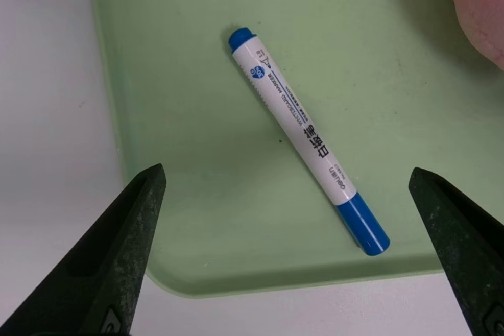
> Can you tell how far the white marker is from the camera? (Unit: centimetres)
17.5
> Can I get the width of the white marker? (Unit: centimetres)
1.4
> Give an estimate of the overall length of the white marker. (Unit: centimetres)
14.6
